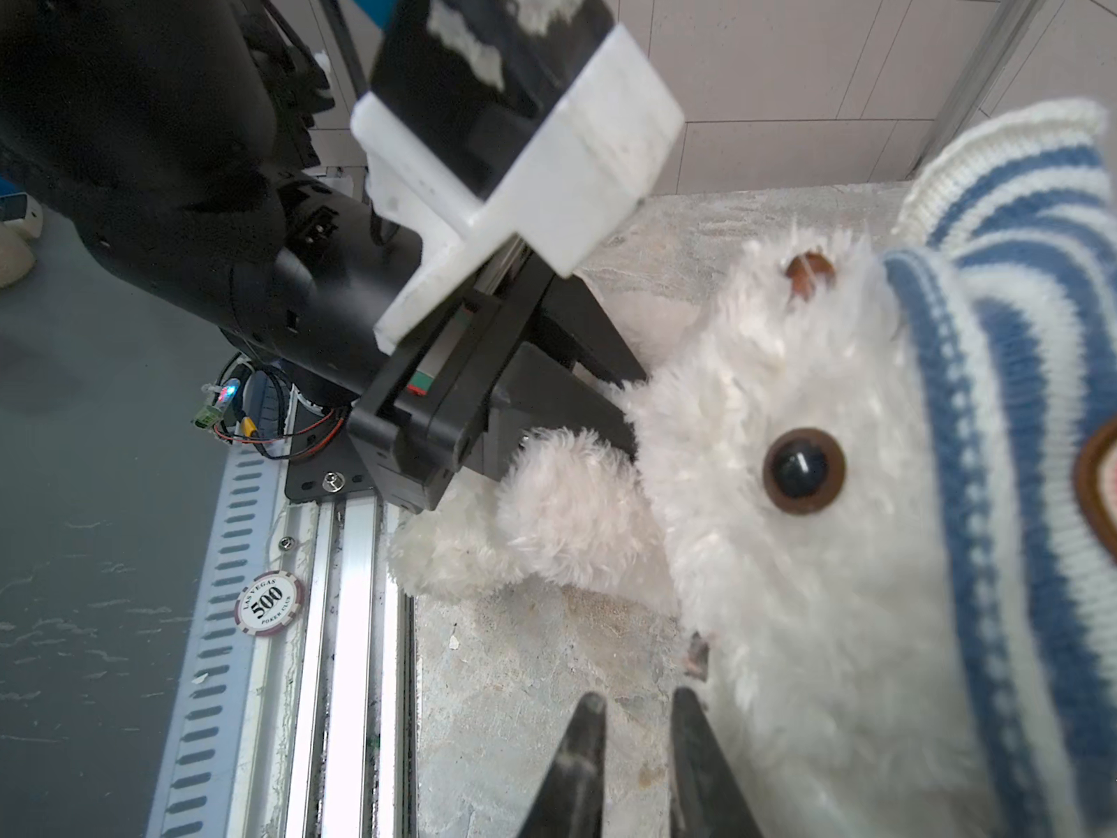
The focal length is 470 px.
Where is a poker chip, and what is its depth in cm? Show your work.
Position in the image: (268, 603)
Edge pixels: (251, 584), (287, 624)
Size in pixels = sqrt((287 - 251)^2 + (624 - 584)^2) = 54 px
Actual size: about 3.8 cm
Depth = focal length * actual size / size in pixels = 470 * 3.8 / 54 = 33.1 cm
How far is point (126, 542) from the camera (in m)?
0.33
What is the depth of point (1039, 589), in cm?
6.2
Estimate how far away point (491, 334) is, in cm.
13.9
